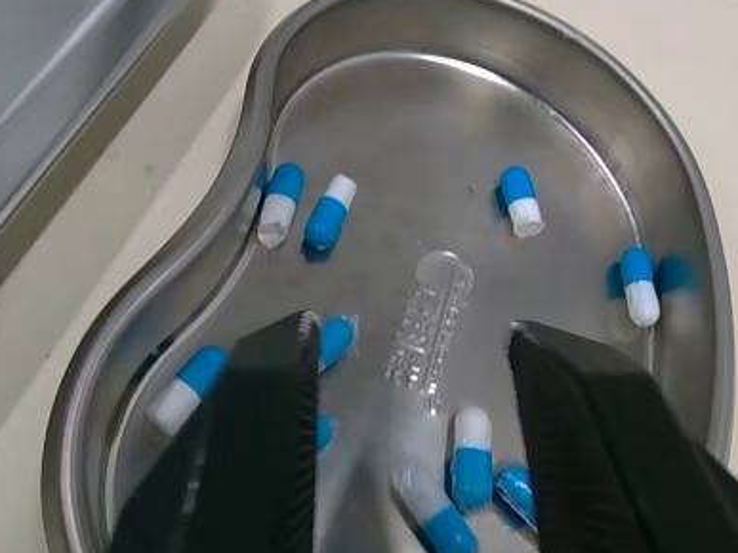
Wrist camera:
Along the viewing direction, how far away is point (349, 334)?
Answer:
155 millimetres.
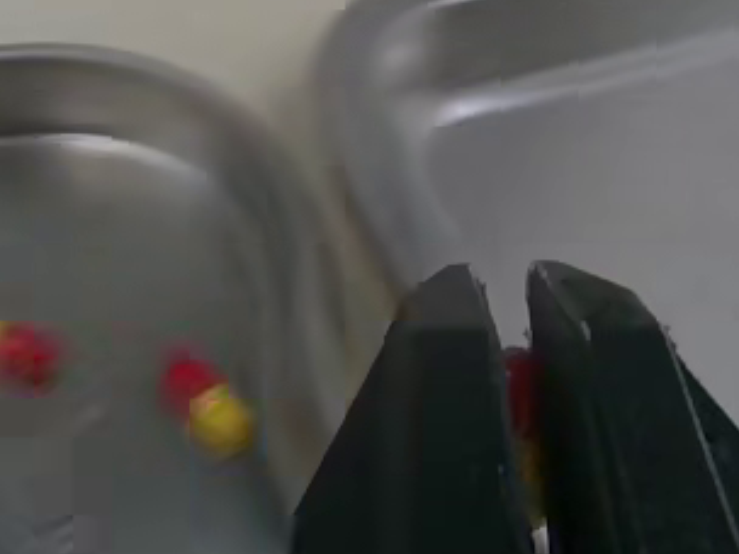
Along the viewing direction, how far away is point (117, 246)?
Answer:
192 millimetres.
